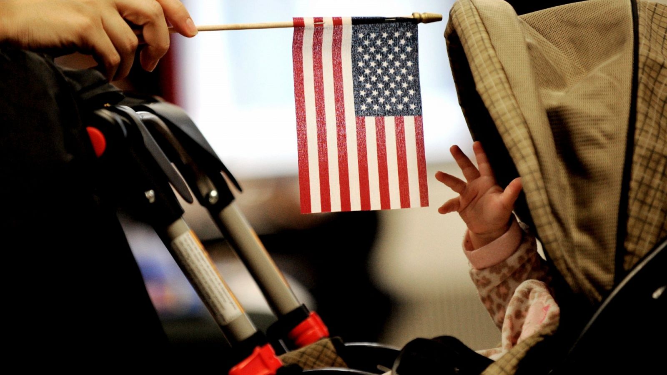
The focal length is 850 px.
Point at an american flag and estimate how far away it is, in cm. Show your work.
Location: (359, 115)
Endpoints: (349, 17), (367, 209)
Size in pixels = √((367 - 349)² + (209 - 17)²) = 193 px
Real size ≈ 15.3 cm
Depth = focal length · real size / size in pixels = 850 · 15.3 / 193 = 67.4 cm
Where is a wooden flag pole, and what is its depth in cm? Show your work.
Location: (291, 24)
Endpoints: (169, 28), (441, 16)
Size in pixels = √((441 - 169)² + (28 - 16)²) = 272 px
Real size ≈ 21.1 cm
Depth = focal length · real size / size in pixels = 850 · 21.1 / 272 = 65.9 cm
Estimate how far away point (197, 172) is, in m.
0.608
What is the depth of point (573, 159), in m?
0.585
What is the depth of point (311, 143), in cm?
66.2
